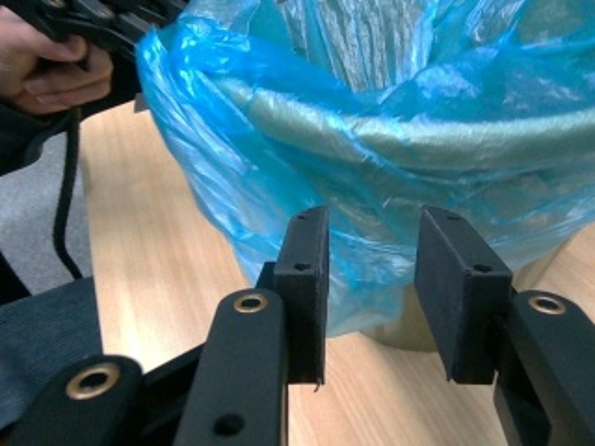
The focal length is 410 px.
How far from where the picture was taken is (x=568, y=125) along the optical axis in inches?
4.15

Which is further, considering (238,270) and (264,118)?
(238,270)

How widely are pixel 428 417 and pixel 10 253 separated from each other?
55.18 inches

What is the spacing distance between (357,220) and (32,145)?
0.306 m

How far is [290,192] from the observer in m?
0.144

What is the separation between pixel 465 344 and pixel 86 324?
0.365 m

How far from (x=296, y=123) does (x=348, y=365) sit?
0.628 feet

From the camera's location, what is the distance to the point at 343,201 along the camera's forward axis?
0.143m

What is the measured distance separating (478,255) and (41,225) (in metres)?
1.511

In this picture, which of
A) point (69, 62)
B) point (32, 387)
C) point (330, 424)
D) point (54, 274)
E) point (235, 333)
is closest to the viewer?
point (235, 333)

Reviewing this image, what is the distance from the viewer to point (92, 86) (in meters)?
0.289

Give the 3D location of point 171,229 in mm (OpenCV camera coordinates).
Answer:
(-113, 6, 380)

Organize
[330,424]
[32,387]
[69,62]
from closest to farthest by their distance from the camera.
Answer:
[330,424], [69,62], [32,387]

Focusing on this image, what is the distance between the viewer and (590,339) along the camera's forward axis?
0.185 feet

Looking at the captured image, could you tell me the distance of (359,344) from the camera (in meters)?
0.274

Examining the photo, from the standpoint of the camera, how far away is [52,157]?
1.579 metres

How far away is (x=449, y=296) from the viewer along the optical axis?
0.260ft

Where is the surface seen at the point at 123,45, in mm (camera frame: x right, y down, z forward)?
(-96, -99, 233)

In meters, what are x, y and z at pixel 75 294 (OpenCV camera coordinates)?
(-0.204, 0.066, 0.392)

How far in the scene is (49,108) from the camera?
301 millimetres

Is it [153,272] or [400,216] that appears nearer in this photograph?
[400,216]

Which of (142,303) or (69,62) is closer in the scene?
(69,62)

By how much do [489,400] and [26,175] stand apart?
171.0 centimetres
